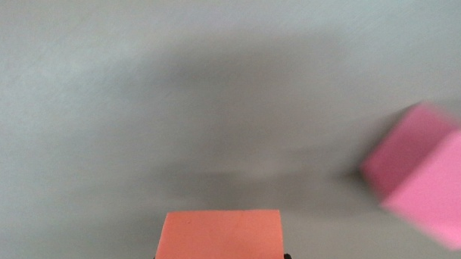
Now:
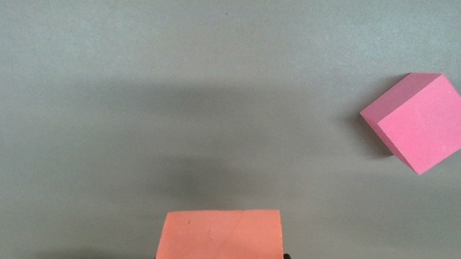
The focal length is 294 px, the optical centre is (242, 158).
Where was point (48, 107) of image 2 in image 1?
[26, 230]
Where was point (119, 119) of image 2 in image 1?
[98, 227]
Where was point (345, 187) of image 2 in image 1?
[365, 246]
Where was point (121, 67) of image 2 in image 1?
[79, 178]
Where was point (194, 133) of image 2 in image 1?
hidden
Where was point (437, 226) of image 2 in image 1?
out of view
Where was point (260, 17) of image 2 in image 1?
[205, 89]
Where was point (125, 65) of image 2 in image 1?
[82, 175]
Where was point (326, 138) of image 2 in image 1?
[327, 201]
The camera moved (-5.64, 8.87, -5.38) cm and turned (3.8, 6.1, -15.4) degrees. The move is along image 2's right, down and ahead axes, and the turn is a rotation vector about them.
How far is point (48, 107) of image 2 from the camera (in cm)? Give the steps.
Same point in image 1: (26, 230)
Lens distortion: small
Corrected for the turn = (26, 230) rotated by (-3.8, -6.1, 15.4) degrees = (-45, 187)
Shift in x = -45 - 48 = -93 px
Pixels from centre = -45 - 242 = -287 px
Depth = (focal length * move right - pixels from centre * move ahead) / shift = (294 * (-5.64) - (-287) * (-5.38)) / (-93) = (-1658.16 - 1544.06) / (-93) = -3202.22 / (-93) = 34.4 cm
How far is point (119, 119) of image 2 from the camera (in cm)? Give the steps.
Same point in image 1: (98, 227)
Lens distortion: small
Corrected for the turn = (98, 227) rotated by (-3.8, -6.1, 15.4) degrees = (37, 204)
Shift in y = 204 - 119 = 85 px
Pixels from centre = 204 - 158 = 46 px
Depth = (focal length * move down - pixels from centre * move ahead) / shift = (294 * 8.87 - 46 * (-5.38)) / 85 = (2607.78 - (-247.48)) / 85 = 2855.26 / 85 = 33.6 cm
